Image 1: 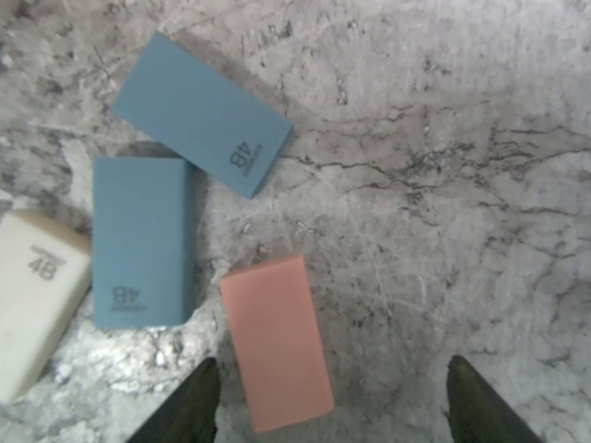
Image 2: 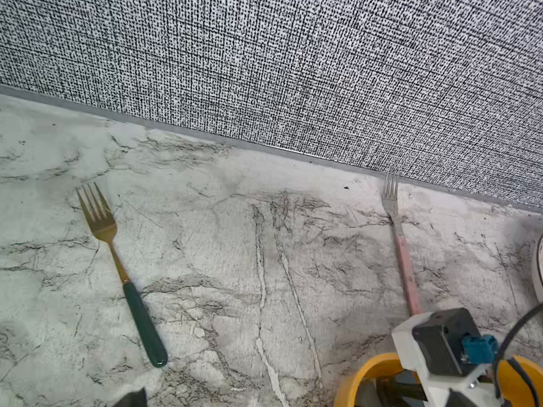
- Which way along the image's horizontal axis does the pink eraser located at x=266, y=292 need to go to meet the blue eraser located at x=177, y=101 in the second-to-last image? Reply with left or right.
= left
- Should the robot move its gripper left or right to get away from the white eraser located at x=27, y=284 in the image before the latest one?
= right
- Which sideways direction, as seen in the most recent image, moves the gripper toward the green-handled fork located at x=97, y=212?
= left
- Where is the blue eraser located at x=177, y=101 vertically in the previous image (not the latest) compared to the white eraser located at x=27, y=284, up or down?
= up
